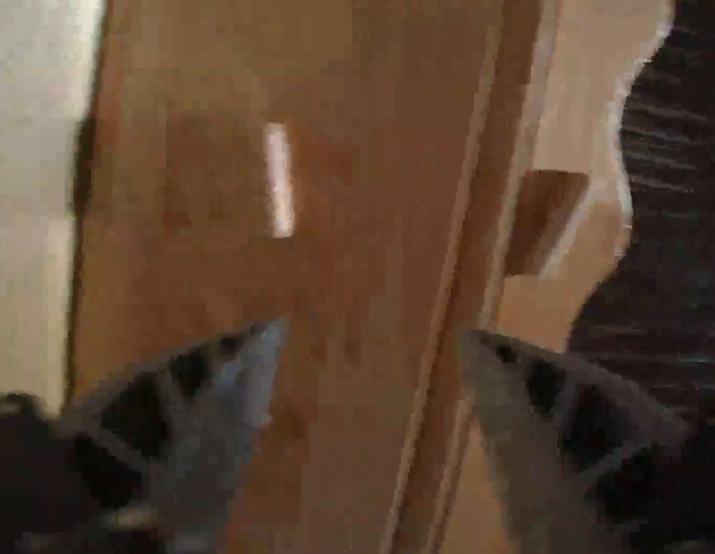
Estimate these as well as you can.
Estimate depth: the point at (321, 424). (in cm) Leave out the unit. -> 19.8
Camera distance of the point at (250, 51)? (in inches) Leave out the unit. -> 6.7
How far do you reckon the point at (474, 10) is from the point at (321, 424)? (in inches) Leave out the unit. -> 6.1
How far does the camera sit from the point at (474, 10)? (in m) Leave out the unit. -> 0.151
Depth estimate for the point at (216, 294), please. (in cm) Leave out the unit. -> 19.7
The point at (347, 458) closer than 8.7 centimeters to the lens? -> nope
